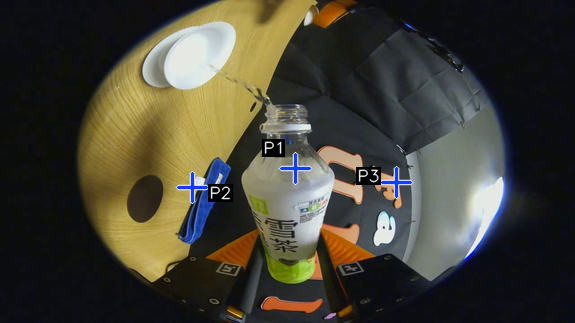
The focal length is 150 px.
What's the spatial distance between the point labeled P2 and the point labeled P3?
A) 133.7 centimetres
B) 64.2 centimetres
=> A
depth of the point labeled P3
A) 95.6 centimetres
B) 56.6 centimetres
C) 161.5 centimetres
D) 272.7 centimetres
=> A
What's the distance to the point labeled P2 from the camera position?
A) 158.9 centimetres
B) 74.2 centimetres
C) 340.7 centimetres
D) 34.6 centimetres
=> D
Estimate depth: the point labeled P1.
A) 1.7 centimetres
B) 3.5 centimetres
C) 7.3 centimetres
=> C
